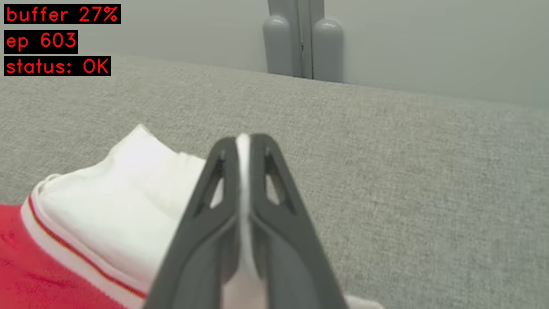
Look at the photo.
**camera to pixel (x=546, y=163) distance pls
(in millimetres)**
That's 260 millimeters.

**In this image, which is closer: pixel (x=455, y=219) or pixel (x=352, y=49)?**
It looks like pixel (x=455, y=219) is nearer.

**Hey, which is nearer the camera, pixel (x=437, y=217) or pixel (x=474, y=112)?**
Pixel (x=437, y=217) is closest.

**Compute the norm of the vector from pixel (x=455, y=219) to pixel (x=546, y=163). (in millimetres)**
Best guess: 71 millimeters.

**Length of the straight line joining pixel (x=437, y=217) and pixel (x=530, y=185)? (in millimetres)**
roughly 57 millimeters

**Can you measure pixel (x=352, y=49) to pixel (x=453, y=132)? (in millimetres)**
My estimate is 320 millimeters.

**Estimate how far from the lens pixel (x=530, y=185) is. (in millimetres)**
Maybe 249 millimeters.

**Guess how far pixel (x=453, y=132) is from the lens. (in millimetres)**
It's about 279 millimeters away.

